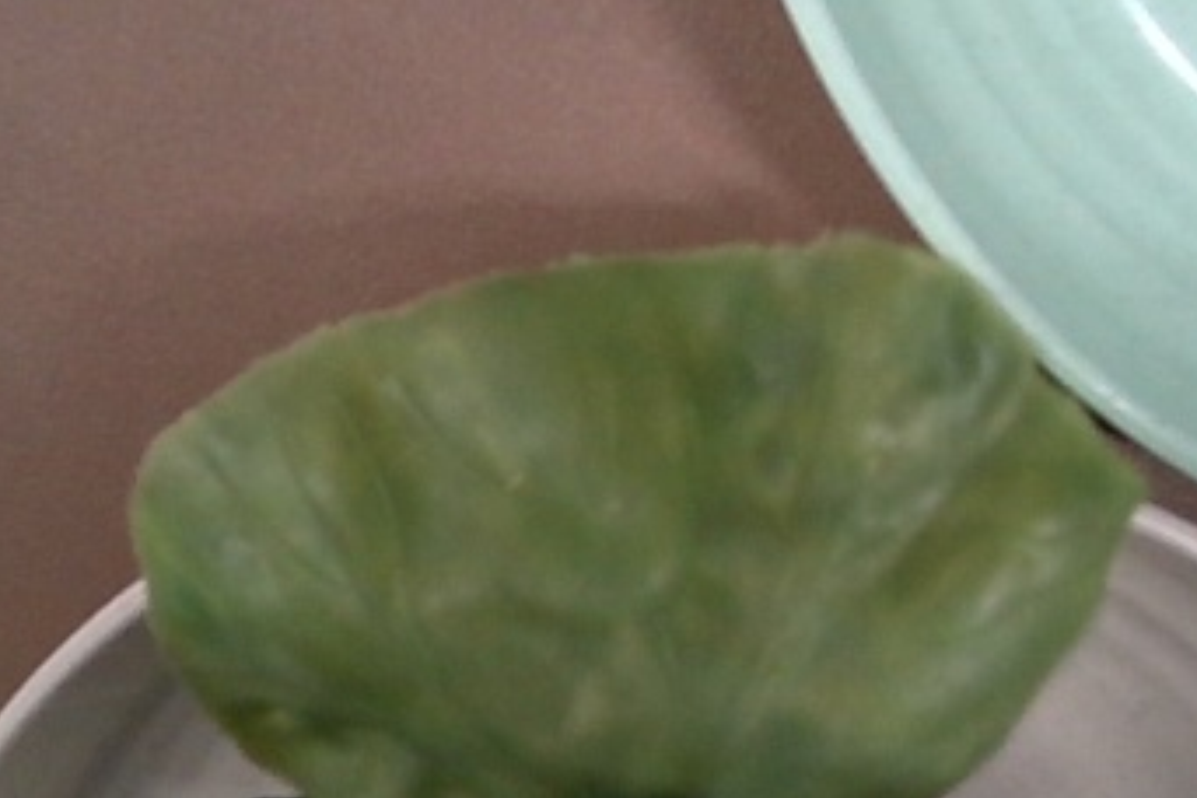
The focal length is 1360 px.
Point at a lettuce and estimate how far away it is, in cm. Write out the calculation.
Position in the image: (617, 579)
Endpoints: (203, 403), (937, 797)
Size in the image = √((937 − 203)² + (797 − 403)²) = 833 px
Real size ≈ 7.6 cm
Distance = focal length × real size ÷ size in the image = 1360 × 7.6 ÷ 833 = 12.4 cm
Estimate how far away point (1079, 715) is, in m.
0.152
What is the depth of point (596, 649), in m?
0.122
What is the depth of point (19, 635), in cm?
16.6
